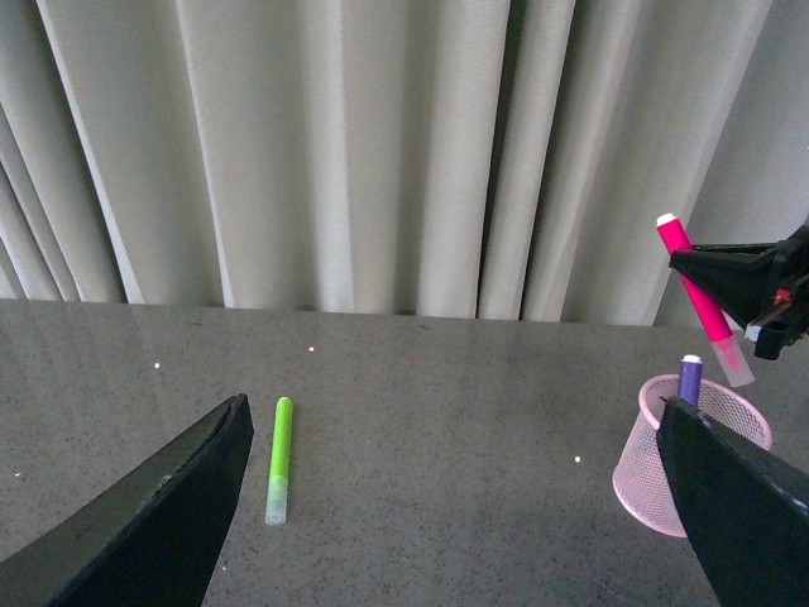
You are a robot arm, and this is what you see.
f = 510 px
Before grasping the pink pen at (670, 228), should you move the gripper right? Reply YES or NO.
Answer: YES
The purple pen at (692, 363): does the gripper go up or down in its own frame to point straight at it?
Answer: You'd move down.
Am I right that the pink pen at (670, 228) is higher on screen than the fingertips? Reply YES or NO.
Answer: YES.
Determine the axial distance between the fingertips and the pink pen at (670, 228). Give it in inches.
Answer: It's 8.8 inches.
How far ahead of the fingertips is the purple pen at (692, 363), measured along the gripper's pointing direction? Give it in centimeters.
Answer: 24.1 centimeters more.
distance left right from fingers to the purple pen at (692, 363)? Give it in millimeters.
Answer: Close to 217 millimeters to the right.
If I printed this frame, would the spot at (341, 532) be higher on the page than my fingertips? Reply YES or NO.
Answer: NO.
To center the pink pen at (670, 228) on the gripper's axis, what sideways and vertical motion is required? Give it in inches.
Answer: Move the gripper 6.3 inches to the right and 1.7 inches down.
